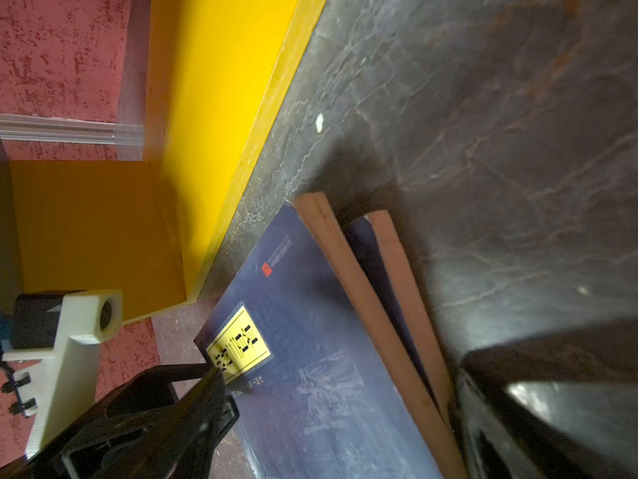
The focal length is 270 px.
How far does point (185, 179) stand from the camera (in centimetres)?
25.8

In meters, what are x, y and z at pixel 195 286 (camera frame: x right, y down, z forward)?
(-0.132, 0.047, 0.301)

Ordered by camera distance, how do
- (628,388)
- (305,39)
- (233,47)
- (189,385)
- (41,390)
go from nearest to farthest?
1. (628,388)
2. (305,39)
3. (233,47)
4. (41,390)
5. (189,385)

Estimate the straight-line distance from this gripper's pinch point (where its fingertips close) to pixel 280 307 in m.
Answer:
0.04

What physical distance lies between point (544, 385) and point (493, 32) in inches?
3.74

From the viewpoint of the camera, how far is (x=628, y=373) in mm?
61

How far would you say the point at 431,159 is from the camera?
8.9cm

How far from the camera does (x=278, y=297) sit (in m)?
0.12

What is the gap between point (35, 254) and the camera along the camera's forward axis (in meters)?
0.27

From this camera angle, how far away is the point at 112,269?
0.30 meters

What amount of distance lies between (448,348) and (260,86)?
0.14 metres

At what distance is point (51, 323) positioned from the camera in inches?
6.92

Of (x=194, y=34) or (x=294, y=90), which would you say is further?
(x=194, y=34)

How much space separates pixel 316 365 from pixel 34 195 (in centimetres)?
35.1

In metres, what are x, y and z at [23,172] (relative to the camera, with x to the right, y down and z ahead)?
(-0.305, -0.066, 0.296)

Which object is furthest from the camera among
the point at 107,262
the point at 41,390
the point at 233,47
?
the point at 107,262

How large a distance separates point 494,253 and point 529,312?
1.8 cm

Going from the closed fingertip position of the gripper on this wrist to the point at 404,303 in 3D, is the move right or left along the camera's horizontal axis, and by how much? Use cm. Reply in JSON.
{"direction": "right", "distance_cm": 2.6}

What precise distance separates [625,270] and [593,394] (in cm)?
3.2

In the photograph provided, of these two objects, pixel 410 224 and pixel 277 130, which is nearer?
pixel 410 224

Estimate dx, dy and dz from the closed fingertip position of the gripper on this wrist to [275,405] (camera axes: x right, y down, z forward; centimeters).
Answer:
(-2.8, 3.8, 5.7)

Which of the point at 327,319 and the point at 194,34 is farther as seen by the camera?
the point at 194,34

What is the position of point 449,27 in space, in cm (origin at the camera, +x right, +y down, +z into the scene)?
(4.0, -6.1, 7.8)

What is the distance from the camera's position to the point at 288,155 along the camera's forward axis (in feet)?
0.49

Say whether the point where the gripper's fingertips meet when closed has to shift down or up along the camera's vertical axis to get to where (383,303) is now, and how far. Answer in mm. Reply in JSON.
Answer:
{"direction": "up", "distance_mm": 27}

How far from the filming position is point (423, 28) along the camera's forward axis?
0.08 m

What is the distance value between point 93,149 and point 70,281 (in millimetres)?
533
